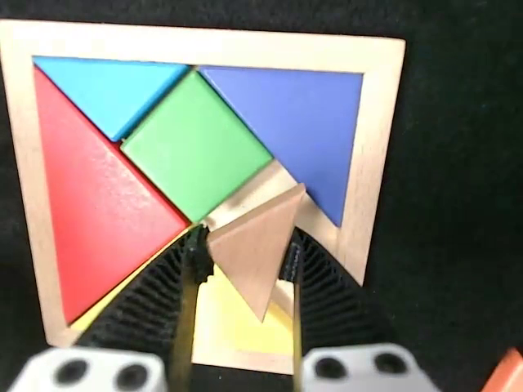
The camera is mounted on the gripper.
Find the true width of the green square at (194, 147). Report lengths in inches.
roughly 1.4 in
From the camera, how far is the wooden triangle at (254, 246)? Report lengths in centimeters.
roughly 11.4 cm
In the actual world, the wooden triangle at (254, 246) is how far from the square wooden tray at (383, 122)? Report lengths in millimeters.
roughly 55 mm
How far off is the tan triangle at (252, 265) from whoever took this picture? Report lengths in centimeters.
roughly 11.6 cm
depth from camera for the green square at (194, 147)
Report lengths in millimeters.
roughly 118 mm
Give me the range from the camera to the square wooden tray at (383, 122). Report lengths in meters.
roughly 0.114 m
